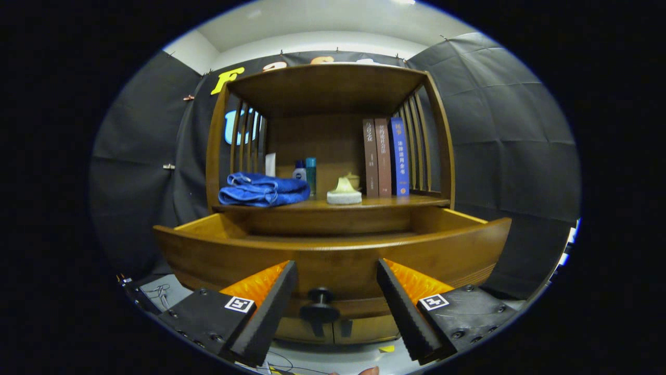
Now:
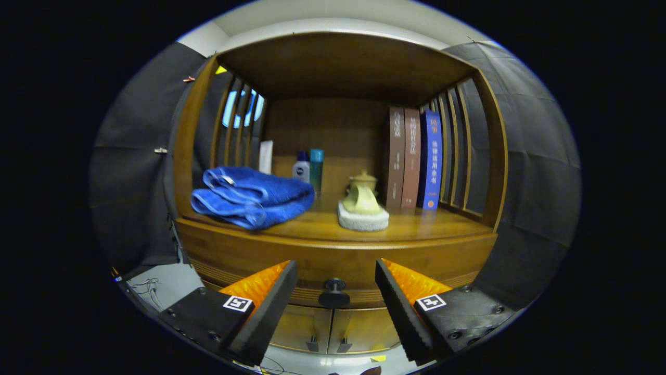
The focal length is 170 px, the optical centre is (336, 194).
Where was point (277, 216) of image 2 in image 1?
[284, 199]
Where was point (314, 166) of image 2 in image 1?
[309, 171]
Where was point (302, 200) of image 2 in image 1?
[301, 192]
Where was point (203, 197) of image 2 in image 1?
[230, 191]
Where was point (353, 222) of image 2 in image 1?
[335, 198]
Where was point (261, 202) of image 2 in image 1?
[273, 190]
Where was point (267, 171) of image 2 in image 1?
[273, 176]
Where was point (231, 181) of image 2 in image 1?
[249, 180]
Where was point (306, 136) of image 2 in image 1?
[301, 148]
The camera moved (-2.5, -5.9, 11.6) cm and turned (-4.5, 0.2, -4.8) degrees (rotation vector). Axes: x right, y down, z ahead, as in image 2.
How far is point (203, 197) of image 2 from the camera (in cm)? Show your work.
Same point in image 1: (230, 191)
Lens distortion: too large to triangulate
Depth ≈ 21.4 cm
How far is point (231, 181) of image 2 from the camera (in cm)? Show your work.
Same point in image 1: (249, 180)
Lens distortion: too large to triangulate
Depth ≈ 24.7 cm
